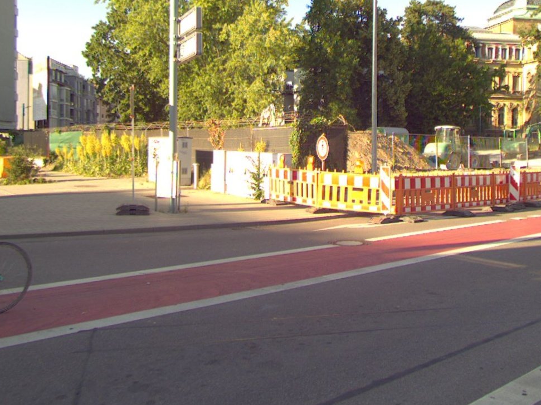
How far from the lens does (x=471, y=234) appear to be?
1055 centimetres

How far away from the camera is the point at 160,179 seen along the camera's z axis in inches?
544

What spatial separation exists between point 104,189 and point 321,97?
35319mm

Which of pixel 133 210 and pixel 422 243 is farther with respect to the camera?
pixel 133 210

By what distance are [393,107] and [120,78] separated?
26.2 meters

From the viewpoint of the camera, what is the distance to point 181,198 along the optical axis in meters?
16.4

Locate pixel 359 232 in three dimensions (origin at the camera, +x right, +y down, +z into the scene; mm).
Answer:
(1780, 563, 11187)

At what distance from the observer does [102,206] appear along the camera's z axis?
14088 mm

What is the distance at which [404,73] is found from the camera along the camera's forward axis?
55.0 metres

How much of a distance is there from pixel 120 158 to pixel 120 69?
84.0ft

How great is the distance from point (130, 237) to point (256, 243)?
2.46 m

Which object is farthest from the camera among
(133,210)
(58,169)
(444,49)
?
(444,49)

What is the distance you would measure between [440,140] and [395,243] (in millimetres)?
25718

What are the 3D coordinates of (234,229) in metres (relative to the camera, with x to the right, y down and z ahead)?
(-0.75, 0.53, 11.51)

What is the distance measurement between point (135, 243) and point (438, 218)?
7581mm

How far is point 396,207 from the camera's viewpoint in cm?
1366

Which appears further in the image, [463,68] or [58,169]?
[463,68]

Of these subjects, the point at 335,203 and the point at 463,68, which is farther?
the point at 463,68

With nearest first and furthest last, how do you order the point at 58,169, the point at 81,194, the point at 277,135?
the point at 81,194, the point at 277,135, the point at 58,169

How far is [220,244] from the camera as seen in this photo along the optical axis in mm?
9506

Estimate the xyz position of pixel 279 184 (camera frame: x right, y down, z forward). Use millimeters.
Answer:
(254, -490, 15757)

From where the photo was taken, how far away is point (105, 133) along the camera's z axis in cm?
2842

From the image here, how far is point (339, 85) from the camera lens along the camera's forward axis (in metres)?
49.1
